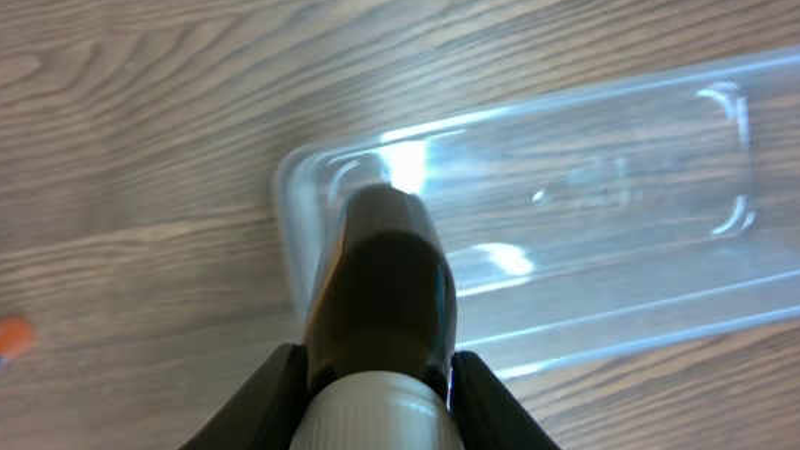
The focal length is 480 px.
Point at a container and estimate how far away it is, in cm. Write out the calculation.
Location: (631, 197)
Endpoints: (552, 94), (605, 356)
Size in pixels = √((605 − 552)² + (356 − 94)²) = 267 px
Real size ≈ 19.2 cm
Distance = focal length × real size ÷ size in pixels = 480 × 19.2 ÷ 267 = 34.5 cm
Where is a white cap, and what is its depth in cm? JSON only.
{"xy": [377, 421], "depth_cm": 7.1}
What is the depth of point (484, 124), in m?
0.320
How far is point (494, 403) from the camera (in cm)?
7.0
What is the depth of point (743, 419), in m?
0.355
